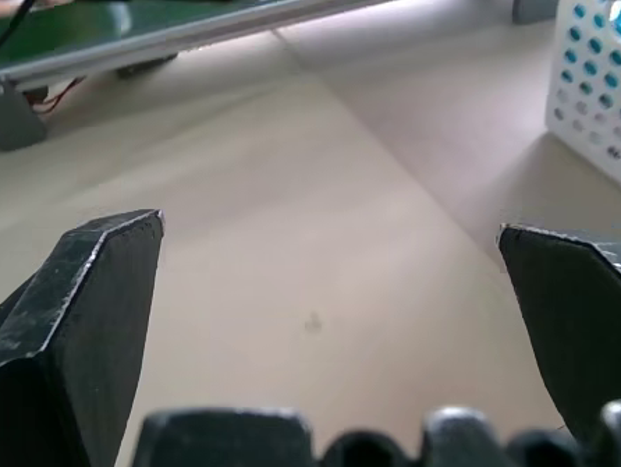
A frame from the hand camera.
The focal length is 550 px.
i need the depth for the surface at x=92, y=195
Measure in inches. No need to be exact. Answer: around 15 in
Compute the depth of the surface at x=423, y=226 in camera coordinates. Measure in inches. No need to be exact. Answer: around 12 in
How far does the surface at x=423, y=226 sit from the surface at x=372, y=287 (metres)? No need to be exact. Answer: around 0.05 m
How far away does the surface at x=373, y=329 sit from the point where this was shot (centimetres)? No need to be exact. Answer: around 28 cm
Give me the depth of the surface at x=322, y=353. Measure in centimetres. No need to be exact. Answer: around 27 cm
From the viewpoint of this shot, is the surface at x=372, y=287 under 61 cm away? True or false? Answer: true
